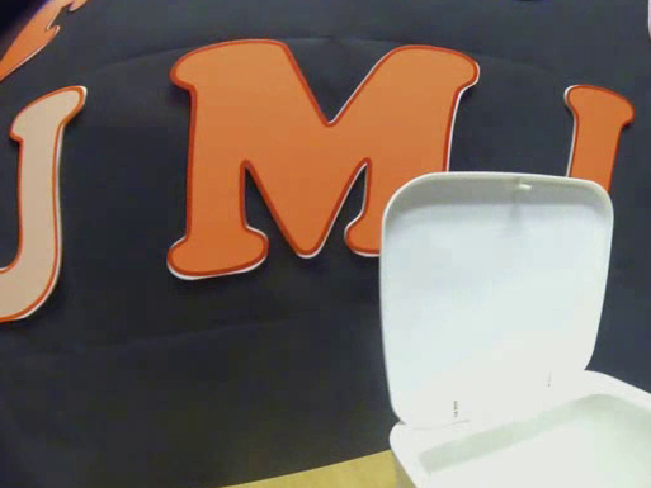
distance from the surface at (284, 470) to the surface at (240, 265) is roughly 39.6 cm
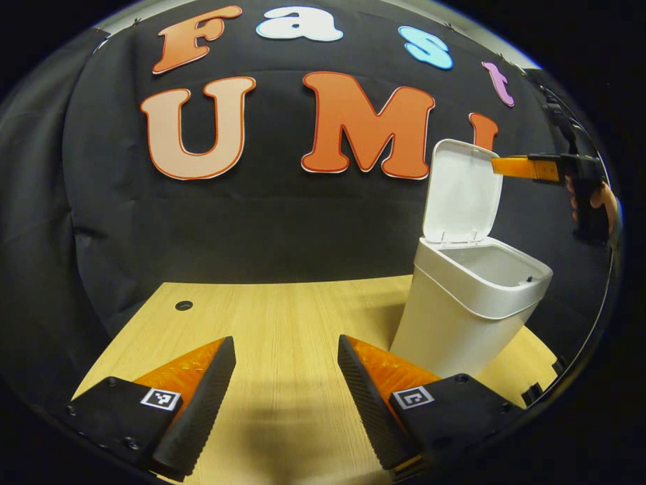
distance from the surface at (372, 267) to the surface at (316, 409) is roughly 54.7 cm
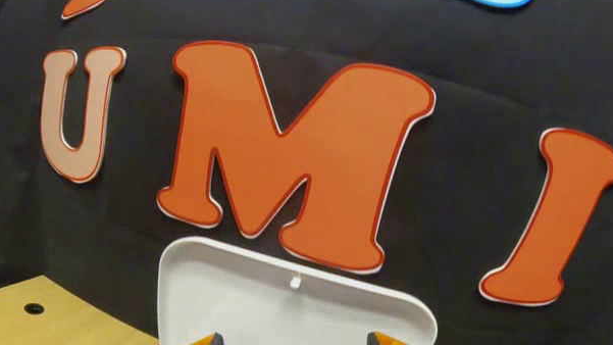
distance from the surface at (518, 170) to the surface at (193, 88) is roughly 41.8 cm
